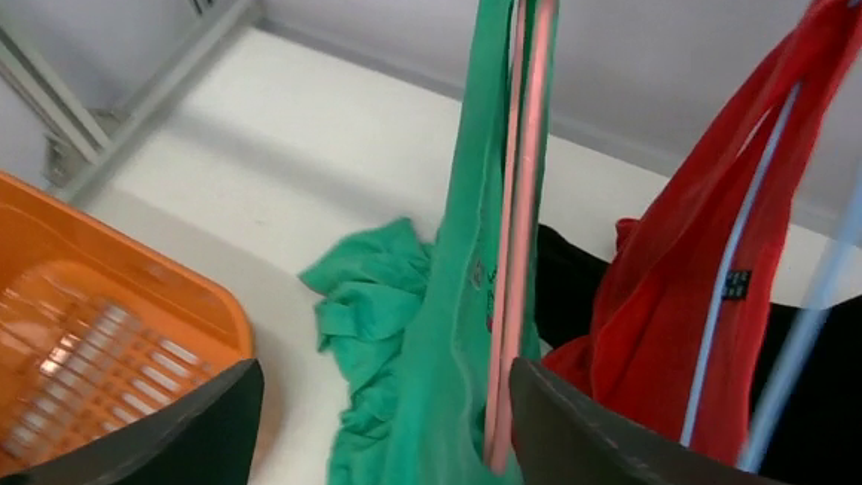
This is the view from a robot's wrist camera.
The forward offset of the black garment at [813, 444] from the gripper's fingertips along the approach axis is 10.5cm.
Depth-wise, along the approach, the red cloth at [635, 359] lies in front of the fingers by 14.8cm.
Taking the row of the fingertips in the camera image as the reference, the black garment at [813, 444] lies below it.
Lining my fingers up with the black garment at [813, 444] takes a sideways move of 30.7cm to the right.
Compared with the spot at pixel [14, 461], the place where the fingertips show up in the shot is higher.
